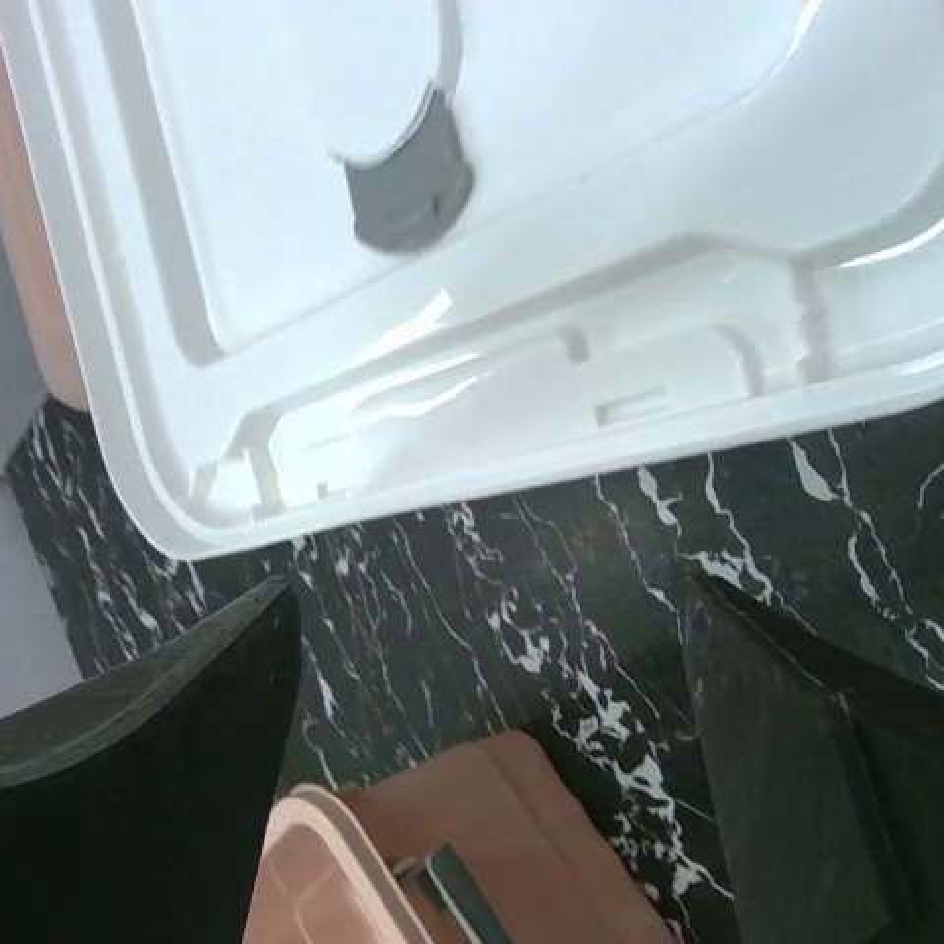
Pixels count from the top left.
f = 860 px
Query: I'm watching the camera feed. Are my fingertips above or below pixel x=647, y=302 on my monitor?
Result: below
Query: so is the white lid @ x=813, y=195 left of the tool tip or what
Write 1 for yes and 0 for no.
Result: 0
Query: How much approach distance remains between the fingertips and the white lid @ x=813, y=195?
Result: 6 mm
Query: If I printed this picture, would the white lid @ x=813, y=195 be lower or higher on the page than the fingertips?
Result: higher
